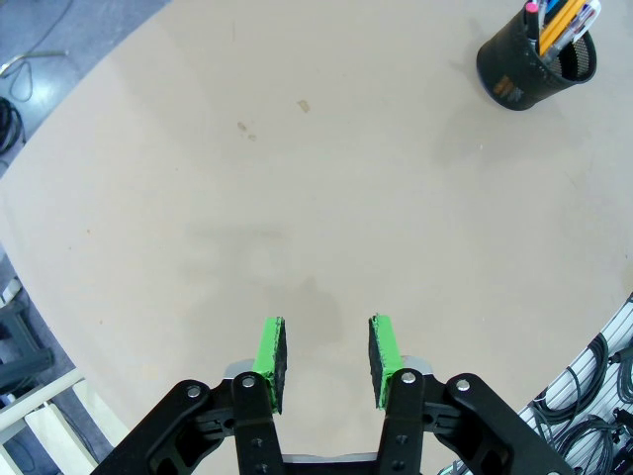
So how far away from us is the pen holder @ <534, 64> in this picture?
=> 223 mm
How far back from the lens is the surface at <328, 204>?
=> 315 mm
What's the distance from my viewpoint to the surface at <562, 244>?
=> 318 mm
